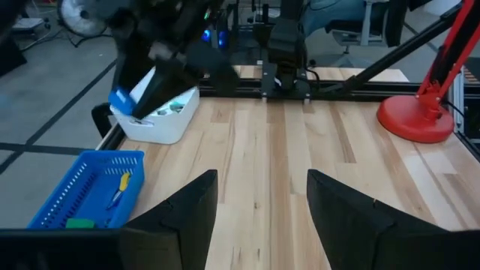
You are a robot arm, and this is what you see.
You're looking through the wrist camera. How would you move to aim straight at the blue basket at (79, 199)? Use a full sentence.

The end effector points straight at the blue basket after shifting 11.0 inches to the left and 7.0 inches down.

Along the approach axis only, how far from the fingertips to the blue basket? Use a full sentence.

The remaining forward travel before the fingers are even with the blue basket is 9.5 inches.

If you want to line up with the white bin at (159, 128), is it a left or a right move? Use a full sentence.

The side of the gripper that the white bin is on is the left.

What is the projected distance from the fingertips to the white bin along the approach direction? Use a full sentence.

Counting only the direction the gripper points, the white bin is ahead of the jaw tips by 14.4 inches.

